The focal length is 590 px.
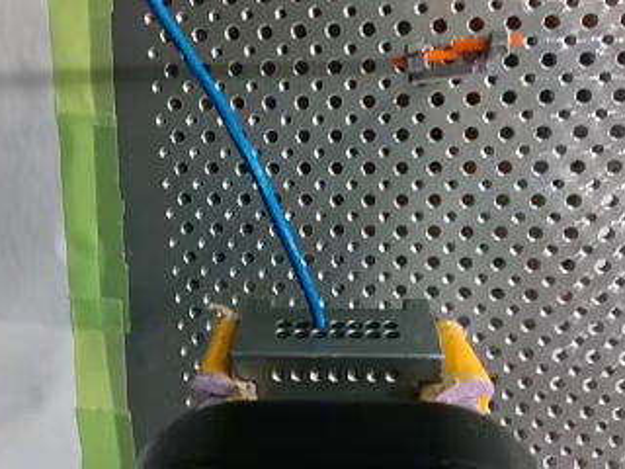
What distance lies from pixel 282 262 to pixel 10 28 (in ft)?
0.74

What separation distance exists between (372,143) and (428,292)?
0.10 metres

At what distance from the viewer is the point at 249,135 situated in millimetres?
367

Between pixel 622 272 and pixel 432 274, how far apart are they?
112mm

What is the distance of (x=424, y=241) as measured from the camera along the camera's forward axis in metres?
0.36

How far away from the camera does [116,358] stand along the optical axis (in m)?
0.43

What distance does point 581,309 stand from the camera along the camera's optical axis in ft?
1.19

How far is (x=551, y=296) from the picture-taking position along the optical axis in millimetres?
359

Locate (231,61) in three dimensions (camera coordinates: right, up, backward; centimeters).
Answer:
(-4.8, 10.3, -35.7)

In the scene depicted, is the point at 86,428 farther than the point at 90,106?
Yes

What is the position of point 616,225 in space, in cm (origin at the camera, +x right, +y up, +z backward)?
(17.9, 0.5, -34.2)

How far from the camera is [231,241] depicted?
39.0cm

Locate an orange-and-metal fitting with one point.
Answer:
[456, 57]

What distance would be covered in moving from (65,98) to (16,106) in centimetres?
3.8

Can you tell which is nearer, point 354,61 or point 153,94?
point 354,61

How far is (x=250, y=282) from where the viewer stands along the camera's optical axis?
1.294ft

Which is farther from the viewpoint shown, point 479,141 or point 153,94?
point 153,94

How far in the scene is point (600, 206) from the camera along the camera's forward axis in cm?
34.1
